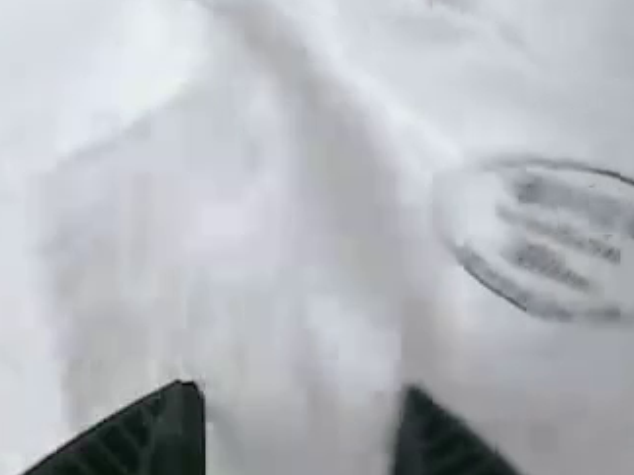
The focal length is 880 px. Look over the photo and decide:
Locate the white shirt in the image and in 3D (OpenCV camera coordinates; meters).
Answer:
(71, 131), at (-0.035, -0.015, 0.125)

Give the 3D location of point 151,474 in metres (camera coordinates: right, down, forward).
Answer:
(-0.021, 0.030, 0.110)

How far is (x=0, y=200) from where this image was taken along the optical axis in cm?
12.7

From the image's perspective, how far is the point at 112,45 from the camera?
12.0 centimetres

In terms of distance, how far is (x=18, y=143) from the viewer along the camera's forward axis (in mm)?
125

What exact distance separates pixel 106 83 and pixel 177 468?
0.054 m

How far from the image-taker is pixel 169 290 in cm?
13.3

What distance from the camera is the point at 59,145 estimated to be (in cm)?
12.5

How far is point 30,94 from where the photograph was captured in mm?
123

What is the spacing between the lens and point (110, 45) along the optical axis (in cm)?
12.0

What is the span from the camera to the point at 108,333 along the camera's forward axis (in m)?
0.135

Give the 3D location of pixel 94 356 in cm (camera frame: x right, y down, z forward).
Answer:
(-3.5, 1.9, 13.6)
